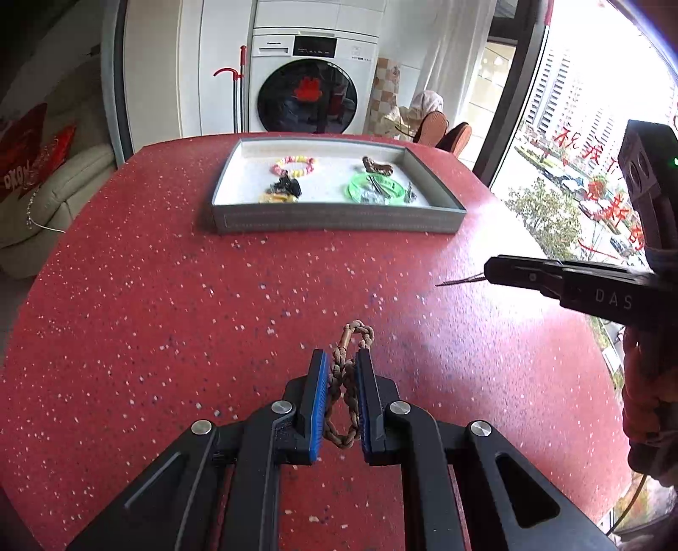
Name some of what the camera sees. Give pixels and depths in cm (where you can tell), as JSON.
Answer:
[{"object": "braided tan rope bracelet", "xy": [345, 381]}, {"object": "red speckled table", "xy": [169, 296], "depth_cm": 19.2}]

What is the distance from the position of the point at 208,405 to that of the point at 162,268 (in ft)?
0.478

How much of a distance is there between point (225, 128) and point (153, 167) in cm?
98.9

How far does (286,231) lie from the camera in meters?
0.265

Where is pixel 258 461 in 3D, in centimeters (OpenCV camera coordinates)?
(-2.1, 4.3, 5.2)

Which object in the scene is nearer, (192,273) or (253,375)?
(253,375)

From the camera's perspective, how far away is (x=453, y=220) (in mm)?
291

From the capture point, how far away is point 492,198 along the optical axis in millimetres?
420

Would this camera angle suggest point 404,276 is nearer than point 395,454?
No

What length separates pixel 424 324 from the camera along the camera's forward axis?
0.214m

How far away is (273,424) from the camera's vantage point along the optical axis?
6.7cm

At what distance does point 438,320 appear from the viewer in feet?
0.718

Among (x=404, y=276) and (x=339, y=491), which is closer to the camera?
(x=339, y=491)

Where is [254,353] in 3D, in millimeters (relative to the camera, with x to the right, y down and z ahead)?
(-63, 46, 176)

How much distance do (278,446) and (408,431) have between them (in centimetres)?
3.7

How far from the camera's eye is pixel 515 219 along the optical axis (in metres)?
0.385

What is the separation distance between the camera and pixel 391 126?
39.17 inches

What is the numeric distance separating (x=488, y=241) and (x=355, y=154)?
10.24 inches
